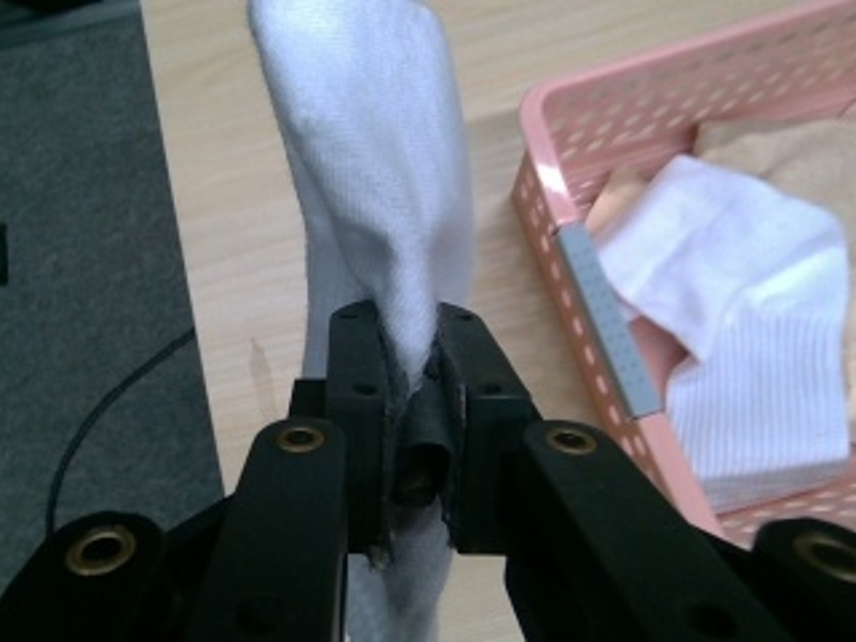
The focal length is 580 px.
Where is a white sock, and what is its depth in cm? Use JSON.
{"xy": [723, 255], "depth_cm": 26.8}
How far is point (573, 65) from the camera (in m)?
0.345
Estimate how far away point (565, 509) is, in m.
0.061
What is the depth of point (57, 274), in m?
1.035
